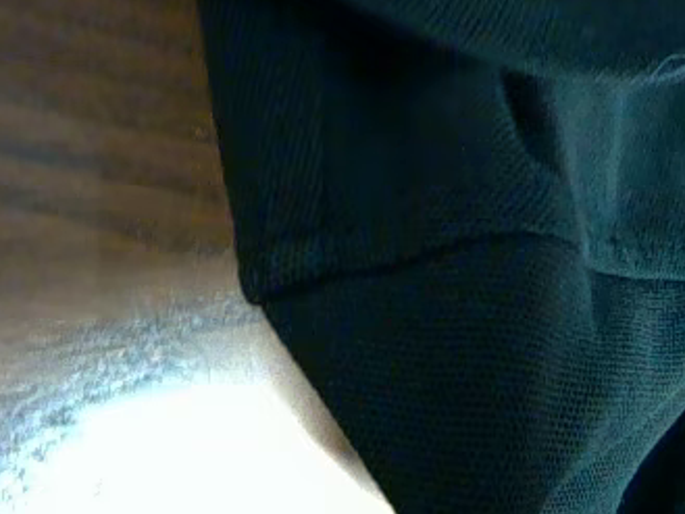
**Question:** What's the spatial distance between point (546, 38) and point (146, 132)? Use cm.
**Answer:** Roughly 8.3 cm.

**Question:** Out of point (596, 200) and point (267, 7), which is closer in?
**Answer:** It's point (267, 7).

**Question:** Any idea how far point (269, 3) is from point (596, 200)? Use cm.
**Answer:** 8.7 cm or so.

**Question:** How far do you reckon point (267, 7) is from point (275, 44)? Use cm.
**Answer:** Best guess: 0.7 cm.

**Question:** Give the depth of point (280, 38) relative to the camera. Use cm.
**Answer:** Its depth is about 12.6 cm.

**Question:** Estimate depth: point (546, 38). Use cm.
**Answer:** About 14.3 cm from the camera.

